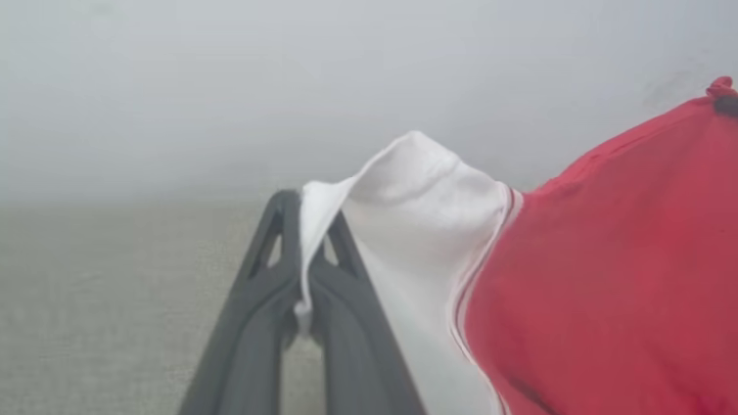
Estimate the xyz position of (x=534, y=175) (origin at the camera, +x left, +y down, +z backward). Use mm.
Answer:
(-270, -54, -811)

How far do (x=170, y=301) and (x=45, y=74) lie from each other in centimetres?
33.4

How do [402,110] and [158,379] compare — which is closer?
[158,379]

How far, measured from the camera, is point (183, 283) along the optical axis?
1.274ft

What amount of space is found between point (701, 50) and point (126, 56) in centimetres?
83.7

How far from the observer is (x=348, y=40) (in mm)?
583

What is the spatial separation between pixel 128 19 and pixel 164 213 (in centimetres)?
22.5

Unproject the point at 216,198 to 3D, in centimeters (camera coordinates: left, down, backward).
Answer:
(21.3, -1.4, -65.5)

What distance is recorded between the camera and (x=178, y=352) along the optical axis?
33.1 centimetres

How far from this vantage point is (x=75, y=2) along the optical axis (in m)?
0.464

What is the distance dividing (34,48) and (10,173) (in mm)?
170

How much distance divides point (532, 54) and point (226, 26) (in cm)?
42.1

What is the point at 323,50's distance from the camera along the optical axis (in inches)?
22.84

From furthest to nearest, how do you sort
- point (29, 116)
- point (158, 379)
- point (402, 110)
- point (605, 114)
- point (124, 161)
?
point (605, 114), point (402, 110), point (124, 161), point (29, 116), point (158, 379)

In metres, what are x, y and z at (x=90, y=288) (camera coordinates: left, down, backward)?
(0.221, 0.065, -0.364)

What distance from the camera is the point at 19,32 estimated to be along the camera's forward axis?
0.463 meters

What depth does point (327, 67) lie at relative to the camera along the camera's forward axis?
23.40 inches

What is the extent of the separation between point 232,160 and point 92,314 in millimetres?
322

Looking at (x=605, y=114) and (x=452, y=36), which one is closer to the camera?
(x=452, y=36)

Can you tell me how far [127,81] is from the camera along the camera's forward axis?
0.528 metres

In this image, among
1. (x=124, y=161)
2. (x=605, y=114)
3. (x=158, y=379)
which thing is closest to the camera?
(x=158, y=379)

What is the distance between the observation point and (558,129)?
2.528 ft

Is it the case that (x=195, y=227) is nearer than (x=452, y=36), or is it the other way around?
(x=195, y=227)
